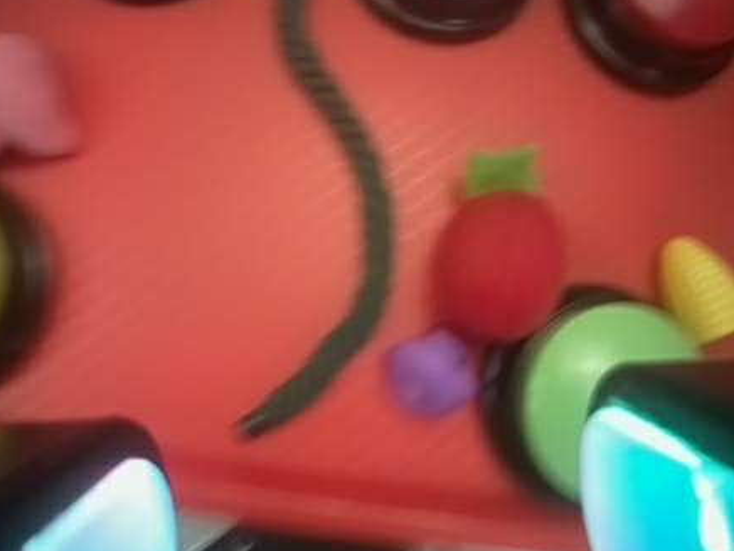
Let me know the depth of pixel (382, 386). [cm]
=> Close to 23 cm.
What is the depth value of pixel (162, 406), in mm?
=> It's about 220 mm away.
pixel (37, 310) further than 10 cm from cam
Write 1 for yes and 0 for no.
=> 1
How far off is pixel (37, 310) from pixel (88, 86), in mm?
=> I'd say 97 mm.
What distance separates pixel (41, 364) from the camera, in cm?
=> That's 22 cm.
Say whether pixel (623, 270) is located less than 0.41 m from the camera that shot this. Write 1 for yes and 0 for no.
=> 1
